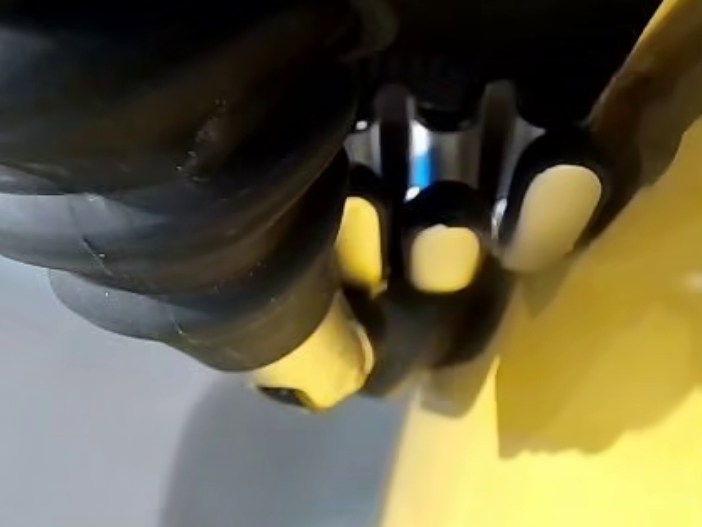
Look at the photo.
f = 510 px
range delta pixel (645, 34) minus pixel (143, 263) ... 5.3 centimeters
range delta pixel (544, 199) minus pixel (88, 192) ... 3.7 centimeters
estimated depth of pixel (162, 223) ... 7.6 centimeters
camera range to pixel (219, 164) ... 7.3 centimeters
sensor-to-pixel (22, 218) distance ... 7.8 centimeters
